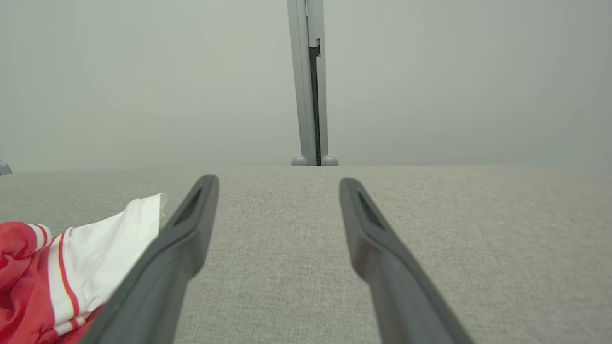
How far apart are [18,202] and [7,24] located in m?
0.576

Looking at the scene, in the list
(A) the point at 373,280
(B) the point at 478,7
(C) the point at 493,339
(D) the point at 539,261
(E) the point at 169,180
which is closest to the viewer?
(A) the point at 373,280

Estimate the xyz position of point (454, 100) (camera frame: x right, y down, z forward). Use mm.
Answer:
(289, -141, 625)

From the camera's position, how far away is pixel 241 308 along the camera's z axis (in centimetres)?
22.3

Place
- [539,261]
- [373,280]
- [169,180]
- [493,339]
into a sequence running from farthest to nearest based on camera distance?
[169,180], [539,261], [493,339], [373,280]

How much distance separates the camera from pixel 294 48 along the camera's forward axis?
61.8 cm

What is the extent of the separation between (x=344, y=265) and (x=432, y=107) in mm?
487

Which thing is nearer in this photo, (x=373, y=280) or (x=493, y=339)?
(x=373, y=280)

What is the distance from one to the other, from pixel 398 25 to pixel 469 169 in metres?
0.316

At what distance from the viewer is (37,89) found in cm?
73.8

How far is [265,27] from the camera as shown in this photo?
60.5 cm

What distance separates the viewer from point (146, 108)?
72.2cm

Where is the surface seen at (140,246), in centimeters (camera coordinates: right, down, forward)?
(-12.8, 5.7, 22.8)

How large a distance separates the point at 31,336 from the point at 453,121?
0.692 metres

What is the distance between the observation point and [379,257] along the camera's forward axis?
0.080 metres

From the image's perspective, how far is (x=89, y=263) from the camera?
226 mm

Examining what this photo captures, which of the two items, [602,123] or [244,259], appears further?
[602,123]

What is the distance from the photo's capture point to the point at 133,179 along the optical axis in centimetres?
43.9

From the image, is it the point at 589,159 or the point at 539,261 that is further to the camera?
the point at 589,159

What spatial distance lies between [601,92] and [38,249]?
860 millimetres

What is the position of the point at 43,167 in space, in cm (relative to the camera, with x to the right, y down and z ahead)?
(-79.1, -1.2, 86.0)

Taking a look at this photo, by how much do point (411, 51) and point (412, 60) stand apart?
0.016 meters

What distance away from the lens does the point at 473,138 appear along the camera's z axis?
2.147 feet
